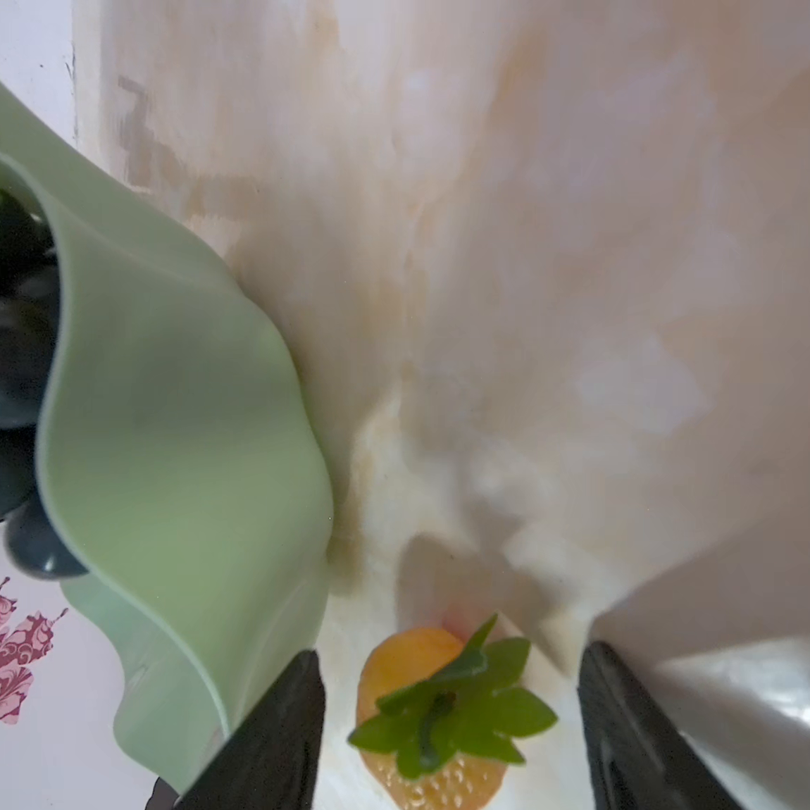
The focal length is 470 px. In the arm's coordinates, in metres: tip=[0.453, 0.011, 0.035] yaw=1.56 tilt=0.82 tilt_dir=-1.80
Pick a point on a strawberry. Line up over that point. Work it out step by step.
Strawberry: at (444, 706)
Spot straight below the gripper: (471, 649)
Gap right in the picture ≈ 0.000 m
Gap up in the picture ≈ -0.008 m
Picture right, in the arm's axes = (cos(yaw), sin(yaw)) = (cos(1.56), sin(1.56)) = (0.011, 1.000)
Picture up, in the arm's axes = (-sin(yaw), cos(yaw)) = (-1.000, 0.011)
Move = gap right · picture right + gap up · picture up = 0.000 · (0.011, 1.000) + (-0.008) · (-1.000, 0.011) = (0.008, 0.000) m
New position = tip + move = (0.453, 0.011) + (0.008, 0.000) = (0.461, 0.011) m
Distance to move = √(0.008² + 0.000²) = 0.008 m
Lined up before the move (within 0.02 m)? 0.008 < 0.02, so yes
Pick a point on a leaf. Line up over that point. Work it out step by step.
Leaf: at (519, 714)
Spot straight below the gripper: (471, 649)
Gap right in the picture ≈ 0.011 m
Gap up in the picture ≈ -0.010 m
Picture right, in the arm's axes = (cos(yaw), sin(yaw)) = (cos(1.56), sin(1.56)) = (0.011, 1.000)
Picture up, in the arm's axes = (-sin(yaw), cos(yaw)) = (-1.000, 0.011)
Move = gap right · picture right + gap up · picture up = 0.011 · (0.011, 1.000) + (-0.010) · (-1.000, 0.011) = (0.010, 0.011) m
New position = tip + move = (0.453, 0.011) + (0.010, 0.011) = (0.463, 0.022) m
Distance to move = √(0.010² + 0.011²) = 0.015 m
Lined up before the move (within 0.02 m)? 0.015 < 0.02, so yes
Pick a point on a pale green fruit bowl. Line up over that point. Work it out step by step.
Pale green fruit bowl: at (181, 465)
Spot straight below the gripper: (471, 649)
Gap right in the picture ≈ -0.042 m
Gap up in the picture ≈ 0.038 m
Picture right, in the arm's axes = (cos(yaw), sin(yaw)) = (cos(1.56), sin(1.56)) = (0.011, 1.000)
Picture up, in the arm's axes = (-sin(yaw), cos(yaw)) = (-1.000, 0.011)
Move = gap right · picture right + gap up · picture up = -0.042 · (0.011, 1.000) + 0.038 · (-1.000, 0.011) = (-0.038, -0.042) m
New position = tip + move = (0.453, 0.011) + (-0.038, -0.042) = (0.415, -0.031) m
Distance to move = √((-0.038)² + (-0.042)²) = 0.057 m
Lined up before the move (within 0.02 m)? 0.057 ≥ 0.02, so no
